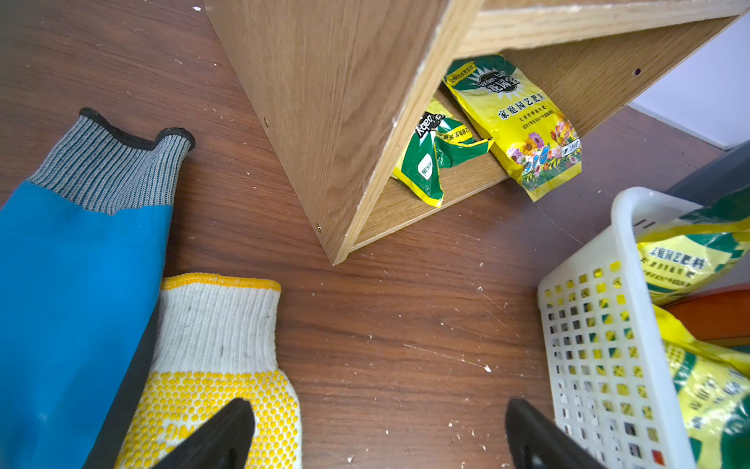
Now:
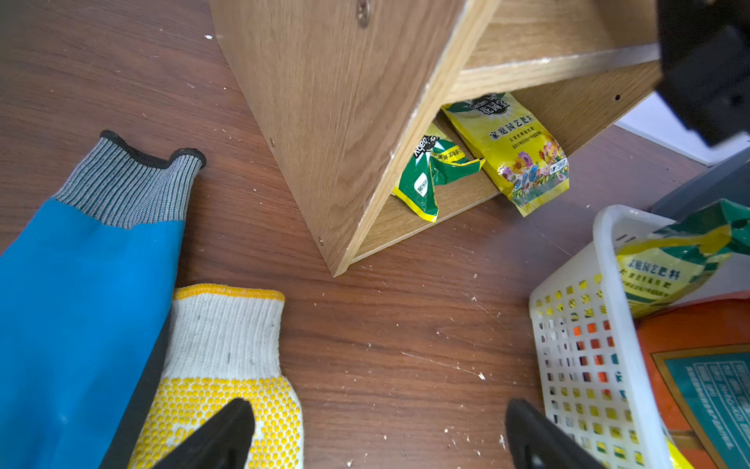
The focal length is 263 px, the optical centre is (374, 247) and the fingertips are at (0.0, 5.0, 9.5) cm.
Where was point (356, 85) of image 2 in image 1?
[353, 40]
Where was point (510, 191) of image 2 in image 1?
[520, 175]
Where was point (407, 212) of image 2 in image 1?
[410, 196]
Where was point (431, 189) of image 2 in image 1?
[436, 172]
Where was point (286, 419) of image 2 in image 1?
[283, 415]
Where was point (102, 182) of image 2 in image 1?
[82, 164]
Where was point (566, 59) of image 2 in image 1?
[599, 9]
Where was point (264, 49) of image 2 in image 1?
[252, 14]
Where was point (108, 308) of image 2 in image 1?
[90, 299]
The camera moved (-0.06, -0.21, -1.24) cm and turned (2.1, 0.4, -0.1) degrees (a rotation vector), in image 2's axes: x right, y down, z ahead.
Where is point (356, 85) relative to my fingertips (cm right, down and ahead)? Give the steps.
Same point in image 1: (353, 40)
Lens distortion: small
With the camera's turn undone = (353, 40) rotated by (-2.1, -0.4, 0.1) degrees = (352, 55)
Disparity in y = 55 - 85 = -30 px
Pixels from centre = 55 - 247 = -192 px
Depth = (focal length · move down - pixels from centre · move ahead) / disparity = (263 · (-0.21) - (-192) · (-1.24)) / (-30) = (-55.23 - 238.08) / (-30) = -293.31 / (-30) = 9.8 cm
Right of the camera ≈ -0.7 cm
Down from the camera ≈ -5.7 cm
Offset = (right, down, depth) - fingertips = (-0.7, -5.7, 9.8) - (0.0, 5.0, 9.5) = (-0.7, -10.7, 0.3) cm
Between the fingers? no
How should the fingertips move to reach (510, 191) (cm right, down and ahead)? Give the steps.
Same point in image 1: (520, 175)
Lens distortion: small
With the camera's turn undone = (520, 175) rotated by (-2.1, -0.4, 0.1) degrees = (516, 186)
Disparity in x = 516 - 510 = 6 px, too small to triangulate
Depth ≈ 28.1 cm
Right of the camera ≈ 14.6 cm
Down from the camera ≈ -5.6 cm
Offset = (right, down, depth) - fingertips = (14.6, -5.6, 28.1) - (0.0, 5.0, 9.5) = (14.6, -10.6, 18.6) cm
Between the fingers? no
